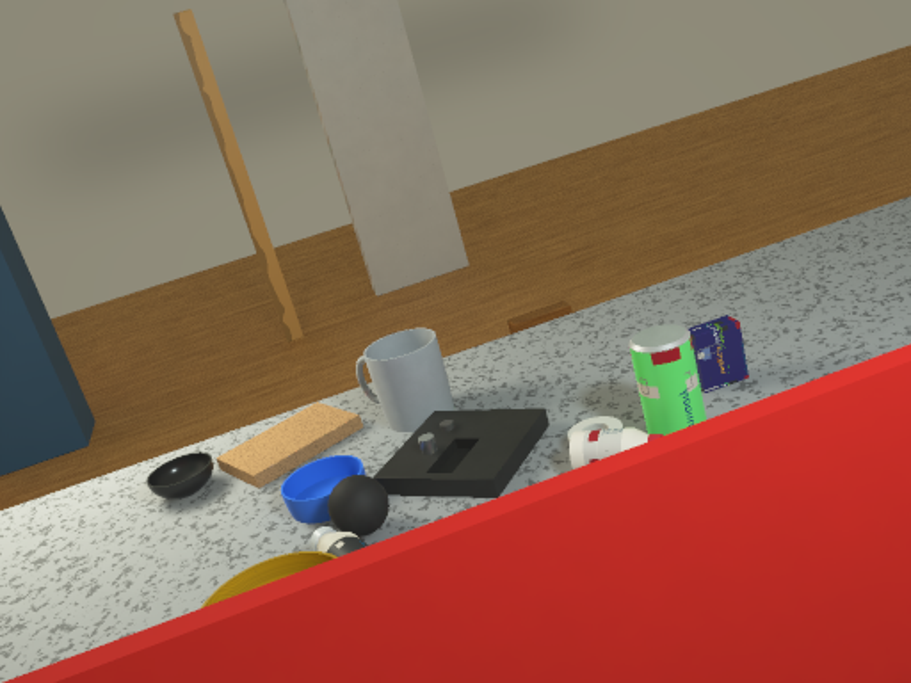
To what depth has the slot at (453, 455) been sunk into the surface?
0.6 inches
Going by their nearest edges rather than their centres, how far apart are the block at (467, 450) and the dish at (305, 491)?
0.5 inches
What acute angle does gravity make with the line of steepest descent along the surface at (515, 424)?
90°
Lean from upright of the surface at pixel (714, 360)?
0°
